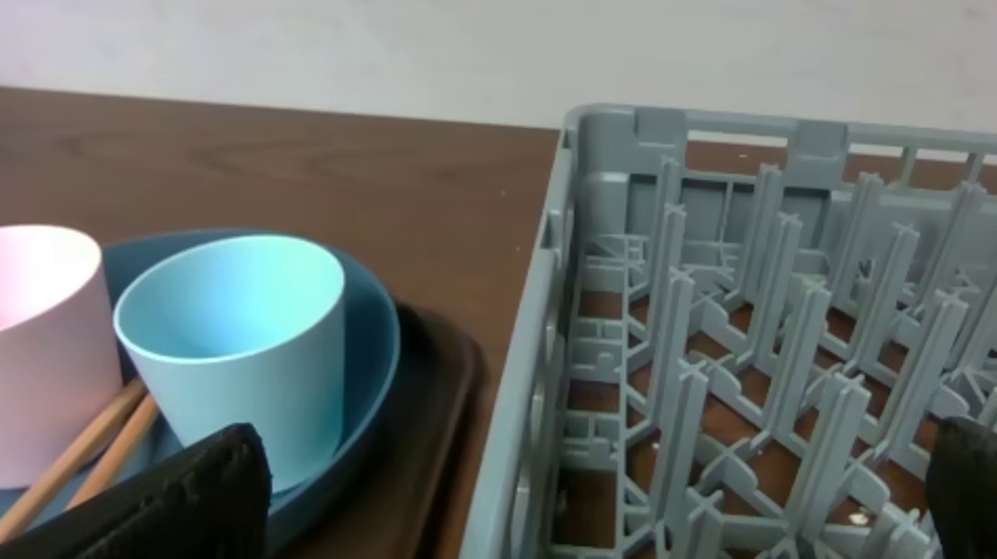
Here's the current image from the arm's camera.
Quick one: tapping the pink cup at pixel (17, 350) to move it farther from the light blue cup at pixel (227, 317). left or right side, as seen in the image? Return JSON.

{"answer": "right"}

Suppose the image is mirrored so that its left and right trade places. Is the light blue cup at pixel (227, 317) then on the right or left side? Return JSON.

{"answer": "right"}

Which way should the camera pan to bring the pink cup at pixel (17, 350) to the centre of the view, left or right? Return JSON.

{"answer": "left"}

